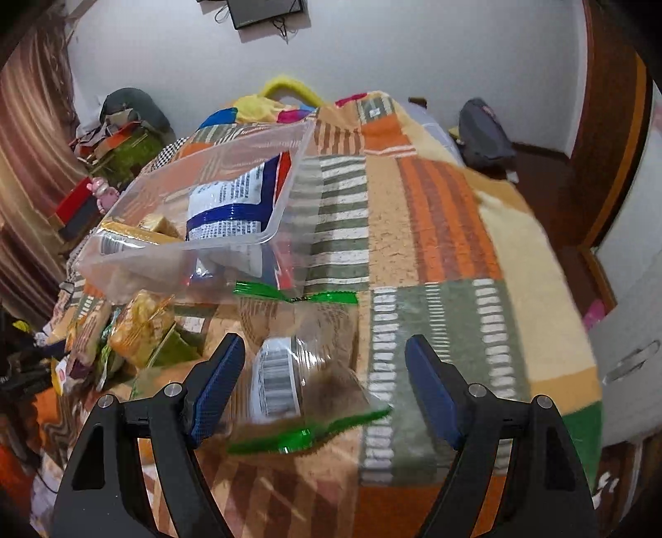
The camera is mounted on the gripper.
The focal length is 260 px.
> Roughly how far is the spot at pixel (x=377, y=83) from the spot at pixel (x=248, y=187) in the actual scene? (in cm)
I'd say 149.5 centimeters.
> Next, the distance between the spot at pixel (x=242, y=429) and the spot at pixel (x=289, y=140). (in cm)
About 23.5 centimeters, straight-line.
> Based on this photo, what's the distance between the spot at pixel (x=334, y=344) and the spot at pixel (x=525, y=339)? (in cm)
Somewhere around 12.3 centimeters.
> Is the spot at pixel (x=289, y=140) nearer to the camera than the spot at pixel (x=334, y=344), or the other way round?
the spot at pixel (x=334, y=344)
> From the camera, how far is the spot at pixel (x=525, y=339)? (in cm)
Its depth is about 12.1 centimeters.
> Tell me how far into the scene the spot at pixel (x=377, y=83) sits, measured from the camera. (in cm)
Looks like 115.6 centimeters.
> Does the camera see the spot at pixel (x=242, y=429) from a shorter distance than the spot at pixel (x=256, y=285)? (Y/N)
Y.
